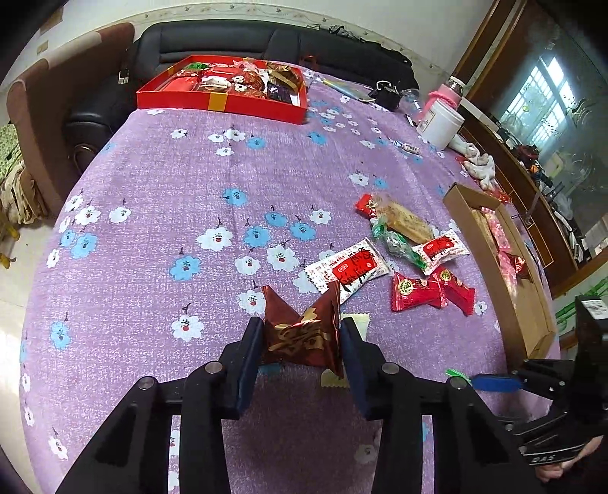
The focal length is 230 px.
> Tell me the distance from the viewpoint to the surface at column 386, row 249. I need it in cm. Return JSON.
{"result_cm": 22.2}
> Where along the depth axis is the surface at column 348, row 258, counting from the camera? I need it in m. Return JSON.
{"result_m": 0.191}
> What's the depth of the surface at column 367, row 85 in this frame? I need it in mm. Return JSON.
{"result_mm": 1108}
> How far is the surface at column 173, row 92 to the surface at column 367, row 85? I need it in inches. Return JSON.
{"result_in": 54.1}
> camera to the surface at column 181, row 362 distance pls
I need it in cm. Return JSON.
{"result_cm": 12.3}
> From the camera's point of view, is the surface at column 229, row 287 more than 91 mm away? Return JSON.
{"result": true}
